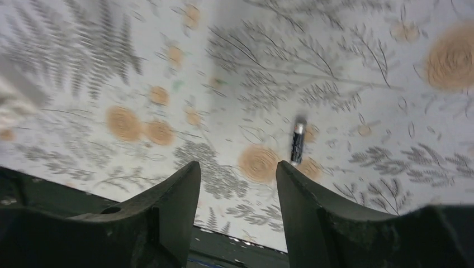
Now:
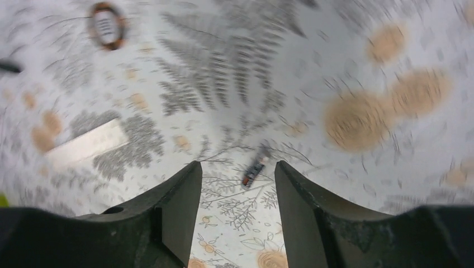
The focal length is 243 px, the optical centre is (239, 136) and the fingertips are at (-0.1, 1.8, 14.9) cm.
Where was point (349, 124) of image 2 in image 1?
[455, 58]
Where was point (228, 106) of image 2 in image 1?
out of view
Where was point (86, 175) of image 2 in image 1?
out of view
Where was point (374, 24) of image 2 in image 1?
out of view
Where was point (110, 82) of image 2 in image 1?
out of view
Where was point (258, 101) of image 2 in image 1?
out of view
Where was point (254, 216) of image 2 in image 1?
[279, 105]
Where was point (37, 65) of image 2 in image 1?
out of view
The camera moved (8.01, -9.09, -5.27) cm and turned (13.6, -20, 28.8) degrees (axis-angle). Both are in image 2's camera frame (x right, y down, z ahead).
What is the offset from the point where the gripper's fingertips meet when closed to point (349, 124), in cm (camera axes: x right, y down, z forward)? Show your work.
In image 1: (455, 58)
Lens distortion: small
Corrected for the turn = (455, 58) rotated by (-13.6, 20, -28.8) degrees = (544, -48)
Disparity in x = 544 − 349 = 195 px
Pixels from centre = 544 − 239 = 305 px
Depth = (focal length × move right − pixels from centre × move ahead) ÷ disparity = (243 × 8.01 − 305 × (-5.27)) ÷ 195 = (1946.43 − (-1607.35)) ÷ 195 = 3553.78 ÷ 195 = 18.2 cm
Right of the camera = (x − centre x) × depth ÷ focal length = (349 − 239) × 18.2 ÷ 243 = 8.2 cm
Down from the camera = (y − centre y) × depth ÷ focal length = (124 − 136) × 18.2 ÷ 243 = -0.9 cm
From the fingertips = (right, down, depth) − fingertips = (8.2, -0.9, 18.2) − (-0.1, 1.8, 14.9) = (8.3, -2.7, 3.3) cm
Would closing now pinch that exact spot? no
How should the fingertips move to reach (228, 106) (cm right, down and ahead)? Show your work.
In image 1: out of view, so can't triangulate
Depth ≈ 20.6 cm
Right of the camera = (x − centre x) × depth ÷ focal length = (228 − 239) × 20.6 ÷ 243 = -0.9 cm
Down from the camera = (y − centre y) × depth ÷ focal length = (106 − 136) × 20.6 ÷ 243 = -2.5 cm
From the fingertips = (right, down, depth) − fingertips = (-0.9, -2.5, 20.6) − (-0.1, 1.8, 14.9) = (-0.8, -4.3, 5.7) cm
Would closing now pinch that exact spot? no
